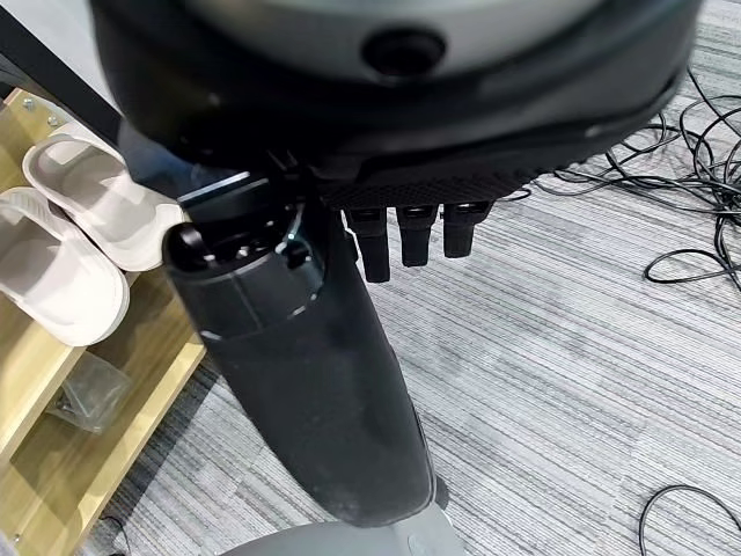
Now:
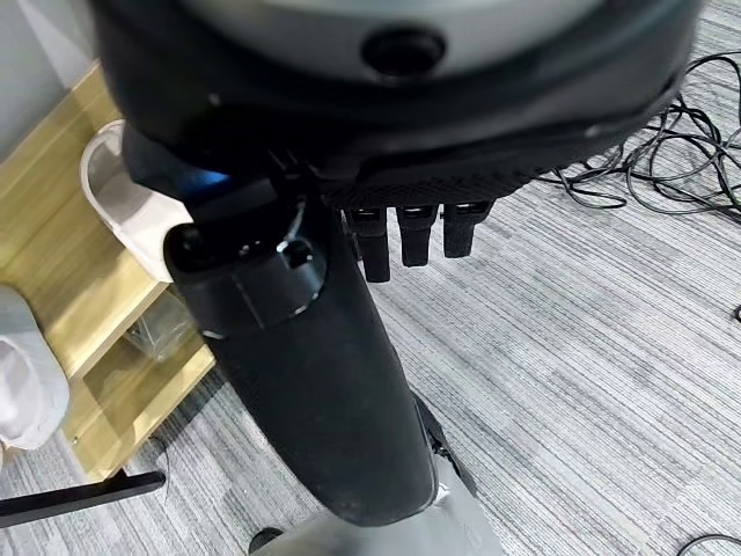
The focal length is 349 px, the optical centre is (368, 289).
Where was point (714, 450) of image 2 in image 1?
[654, 402]
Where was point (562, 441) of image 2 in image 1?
[518, 425]
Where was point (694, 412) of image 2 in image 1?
[628, 371]
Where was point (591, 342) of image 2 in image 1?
[526, 324]
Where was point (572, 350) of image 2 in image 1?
[511, 335]
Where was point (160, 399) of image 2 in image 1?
[104, 473]
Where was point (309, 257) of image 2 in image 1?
on the gripper
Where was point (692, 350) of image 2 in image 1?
[615, 314]
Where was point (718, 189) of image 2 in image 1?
[607, 166]
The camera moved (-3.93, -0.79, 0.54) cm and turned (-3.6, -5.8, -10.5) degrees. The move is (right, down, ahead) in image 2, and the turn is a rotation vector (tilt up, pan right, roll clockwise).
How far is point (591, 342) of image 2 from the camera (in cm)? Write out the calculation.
In image 1: (526, 324)
Lens distortion: small
Without the rotation = (526, 324) rotated by (3.6, 5.8, 10.5) degrees = (562, 336)
Parallax in x = 562 − 591 = -29 px
Pixels from centre = 562 − 368 = 194 px
Depth = (focal length × move right − pixels from centre × move ahead) ÷ parallax = (349 × (-3.93) − 194 × 0.54) ÷ (-29) = (-1371.57 − 104.76) ÷ (-29) = -1476.33 ÷ (-29) = 50.9 cm
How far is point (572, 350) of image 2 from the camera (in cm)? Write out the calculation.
In image 1: (511, 335)
Lens distortion: small
Without the rotation = (511, 335) rotated by (3.6, 5.8, 10.5) degrees = (543, 344)
Parallax in x = 543 − 572 = -29 px
Pixels from centre = 543 − 368 = 175 px
Depth = (focal length × move right − pixels from centre × move ahead) ÷ parallax = (349 × (-3.93) − 175 × 0.54) ÷ (-29) = (-1371.57 − 94.5) ÷ (-29) = -1466.07 ÷ (-29) = 50.6 cm
